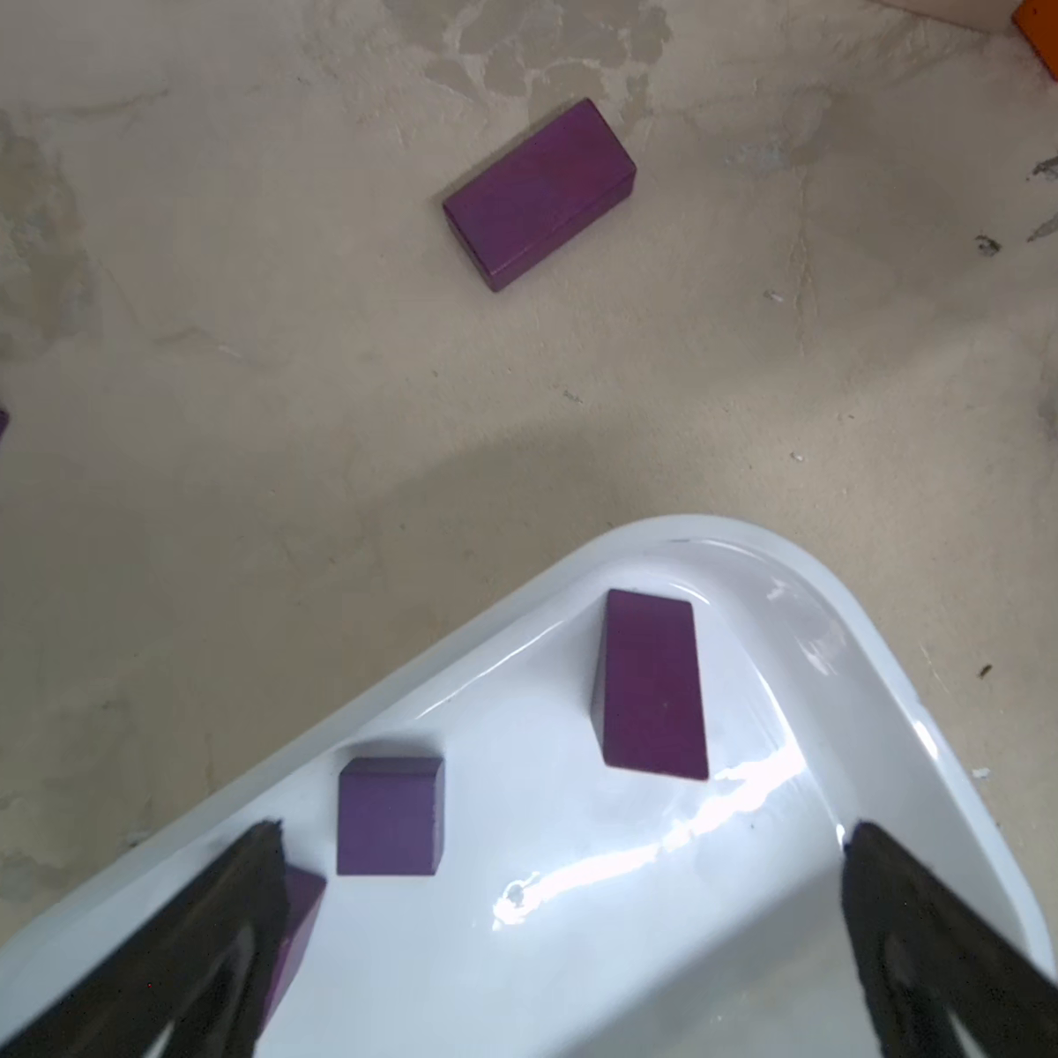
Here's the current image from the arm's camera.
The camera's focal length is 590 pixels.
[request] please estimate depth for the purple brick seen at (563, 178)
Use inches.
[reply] The camera is 7.5 inches from the purple brick seen at (563, 178).
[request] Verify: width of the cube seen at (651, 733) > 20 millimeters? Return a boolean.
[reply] True
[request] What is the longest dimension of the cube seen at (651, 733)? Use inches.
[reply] I make the cube seen at (651, 733) about 2.1 inches.
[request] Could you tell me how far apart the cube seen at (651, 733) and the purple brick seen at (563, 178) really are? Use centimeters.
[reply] Somewhere around 16.3 centimeters.
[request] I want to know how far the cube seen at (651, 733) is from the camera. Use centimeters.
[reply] It's roughly 16.4 centimeters from the lens.
